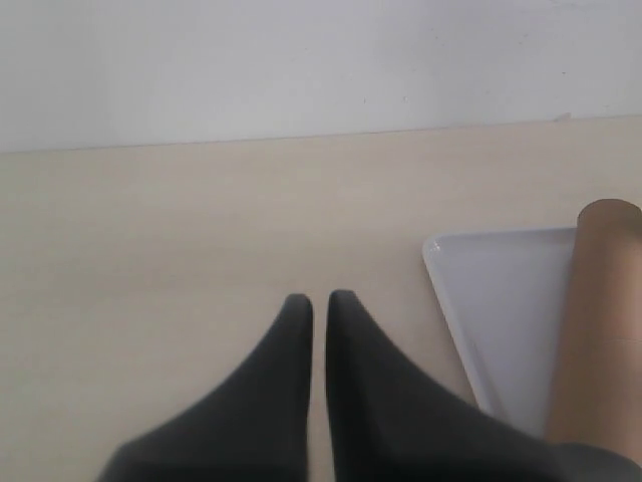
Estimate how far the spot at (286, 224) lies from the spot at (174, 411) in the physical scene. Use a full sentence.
The distance of the spot at (174, 411) from the spot at (286, 224) is about 0.218 m.

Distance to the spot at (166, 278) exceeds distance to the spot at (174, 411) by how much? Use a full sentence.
Subtracting the depth of the spot at (174, 411) from that of the spot at (166, 278) gives 0.112 m.

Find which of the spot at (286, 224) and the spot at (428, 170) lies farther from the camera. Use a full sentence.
Between the spot at (428, 170) and the spot at (286, 224), the one that lies farther from the camera is the spot at (428, 170).

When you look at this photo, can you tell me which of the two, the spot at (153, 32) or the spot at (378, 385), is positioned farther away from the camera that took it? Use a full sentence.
In terms of distance to the camera, between the spot at (153, 32) and the spot at (378, 385) the larger belongs to the spot at (153, 32).

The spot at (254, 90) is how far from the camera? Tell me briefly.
The depth at the spot at (254, 90) is 0.631 m.

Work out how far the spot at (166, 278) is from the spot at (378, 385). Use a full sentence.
As the crow flies, the spot at (166, 278) to the spot at (378, 385) is 0.378 m.

